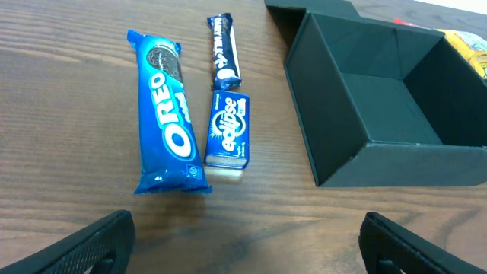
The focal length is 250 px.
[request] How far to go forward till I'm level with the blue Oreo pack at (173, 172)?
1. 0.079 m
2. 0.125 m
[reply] 1
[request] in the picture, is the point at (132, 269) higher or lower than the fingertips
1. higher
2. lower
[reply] 2
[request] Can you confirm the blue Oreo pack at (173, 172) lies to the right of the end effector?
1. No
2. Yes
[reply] 1
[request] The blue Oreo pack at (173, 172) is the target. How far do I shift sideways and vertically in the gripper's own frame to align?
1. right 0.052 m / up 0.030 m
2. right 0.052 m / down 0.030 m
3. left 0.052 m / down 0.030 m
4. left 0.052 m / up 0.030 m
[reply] 3
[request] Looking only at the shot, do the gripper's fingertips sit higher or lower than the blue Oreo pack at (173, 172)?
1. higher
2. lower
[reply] 2
